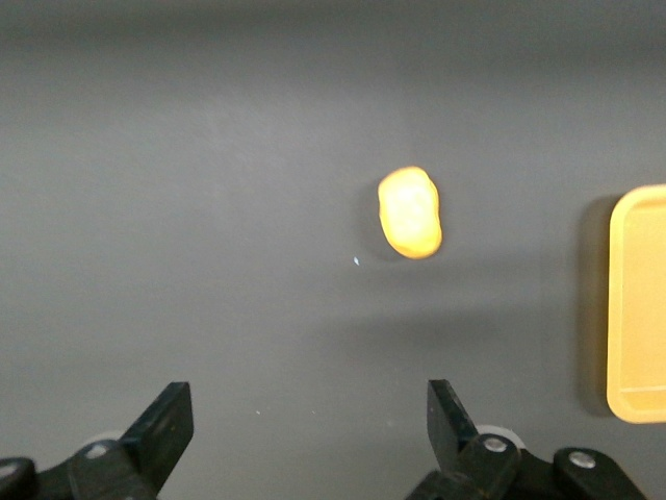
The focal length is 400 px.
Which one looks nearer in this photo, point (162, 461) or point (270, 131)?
point (162, 461)

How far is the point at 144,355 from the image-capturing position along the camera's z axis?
1.565ft

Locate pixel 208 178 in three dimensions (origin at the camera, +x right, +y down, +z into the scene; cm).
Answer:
(-14.1, -8.4, 44.4)

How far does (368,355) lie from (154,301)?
0.257 meters

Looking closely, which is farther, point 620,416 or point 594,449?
point 594,449

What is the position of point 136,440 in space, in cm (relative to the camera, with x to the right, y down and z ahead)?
(-5.7, 5.3, 11.5)

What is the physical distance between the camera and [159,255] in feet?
1.503

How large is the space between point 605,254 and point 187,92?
49.3cm

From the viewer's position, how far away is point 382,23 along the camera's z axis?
417mm

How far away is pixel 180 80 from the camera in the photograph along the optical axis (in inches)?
16.88

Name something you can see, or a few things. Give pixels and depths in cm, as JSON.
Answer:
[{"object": "potato", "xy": [409, 213], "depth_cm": 40.1}, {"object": "tray", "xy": [636, 302], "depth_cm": 45.0}]

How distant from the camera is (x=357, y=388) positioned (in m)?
0.478

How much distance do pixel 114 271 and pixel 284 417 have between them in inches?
10.34

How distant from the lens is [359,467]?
49.4 cm

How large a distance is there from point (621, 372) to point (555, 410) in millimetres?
87

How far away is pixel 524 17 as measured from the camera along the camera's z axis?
0.413m

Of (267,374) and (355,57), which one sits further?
(267,374)

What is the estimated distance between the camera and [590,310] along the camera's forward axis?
1.502ft
